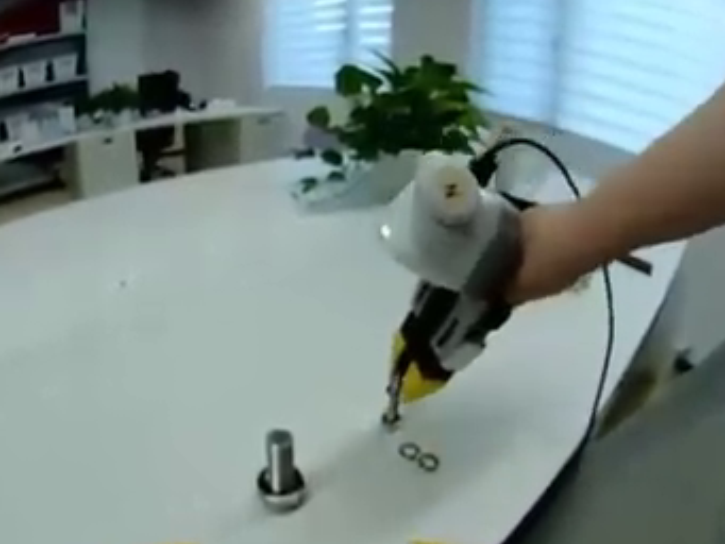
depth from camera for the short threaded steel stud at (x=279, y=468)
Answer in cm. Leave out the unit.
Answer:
28.9
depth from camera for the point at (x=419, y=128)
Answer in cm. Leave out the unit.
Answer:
99.3
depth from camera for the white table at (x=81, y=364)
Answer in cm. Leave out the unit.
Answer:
42.9
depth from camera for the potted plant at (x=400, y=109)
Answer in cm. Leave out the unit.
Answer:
94.8
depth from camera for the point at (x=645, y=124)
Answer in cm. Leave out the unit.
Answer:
197.9
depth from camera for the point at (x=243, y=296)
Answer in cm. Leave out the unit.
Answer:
59.7
